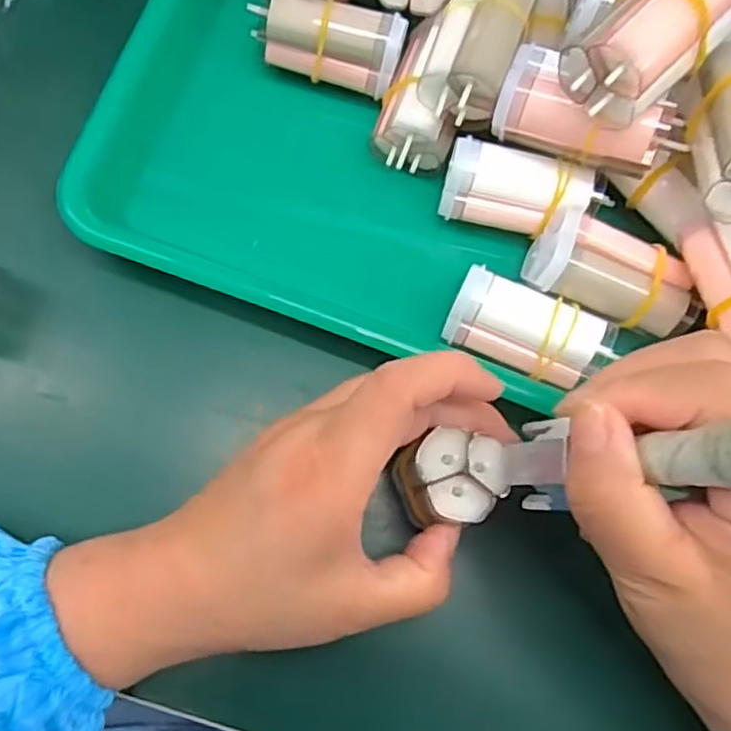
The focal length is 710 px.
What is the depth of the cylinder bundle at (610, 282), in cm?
29.4
